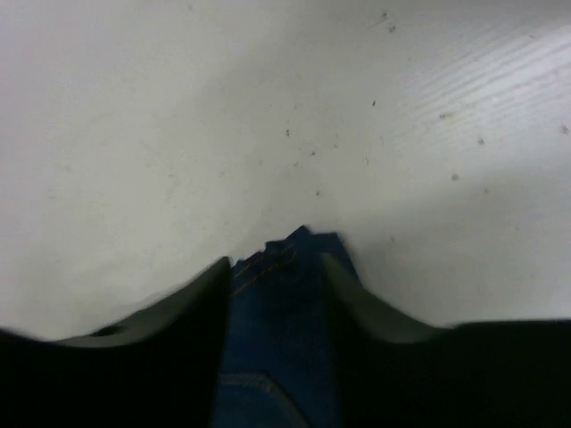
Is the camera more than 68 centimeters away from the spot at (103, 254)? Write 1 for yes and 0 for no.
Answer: 0
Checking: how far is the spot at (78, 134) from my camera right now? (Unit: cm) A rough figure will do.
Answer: 29
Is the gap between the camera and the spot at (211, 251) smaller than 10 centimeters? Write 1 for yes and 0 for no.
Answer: 0
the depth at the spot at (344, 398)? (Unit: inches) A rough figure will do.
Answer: 4
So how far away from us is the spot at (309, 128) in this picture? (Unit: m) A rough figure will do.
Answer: 0.19
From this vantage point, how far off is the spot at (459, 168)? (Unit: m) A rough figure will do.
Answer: 0.16
